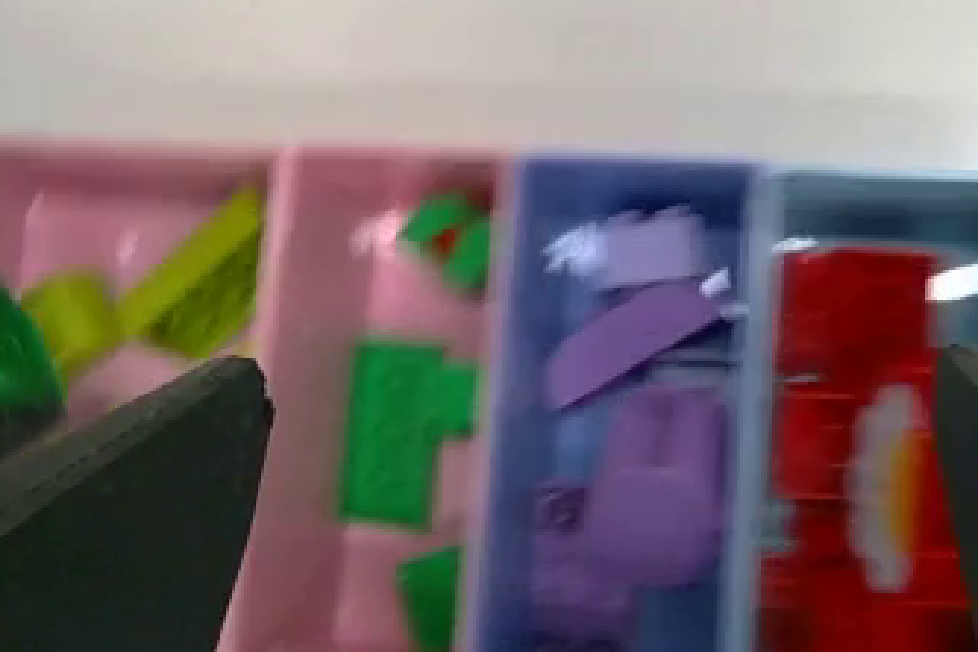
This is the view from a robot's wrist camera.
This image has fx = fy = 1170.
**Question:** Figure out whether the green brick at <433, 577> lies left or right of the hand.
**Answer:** Left.

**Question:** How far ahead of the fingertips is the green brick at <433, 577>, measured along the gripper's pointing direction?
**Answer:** About 2.9 inches.

